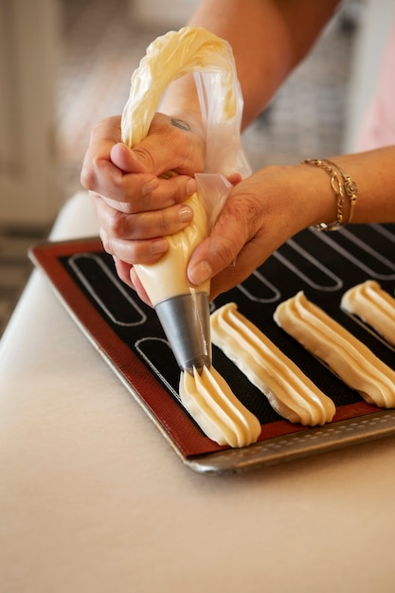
**Question:** From where this photo was taken, how far away is the metal piping nozzle?
a. 153 cm
b. 51 cm
c. 106 cm
d. 73 cm
**Answer:** d

**Question:** From where this photo was taken, how far away is the gold chain bracelet located at <336, 192>?
a. 44 cm
b. 24 cm
c. 13 cm
d. 80 cm
**Answer:** d

**Question:** From where this photo was taken, how far away is the piping bag?
a. 76 cm
b. 41 cm
**Answer:** a

**Question:** From where this photo was taken, how far away is the piped eclair strip located at <270, 368>?
a. 75 cm
b. 142 cm
c. 40 cm
**Answer:** a

**Question:** open gripper how much for the piping bag?
a. 8 cm
b. 18 cm
**Answer:** a

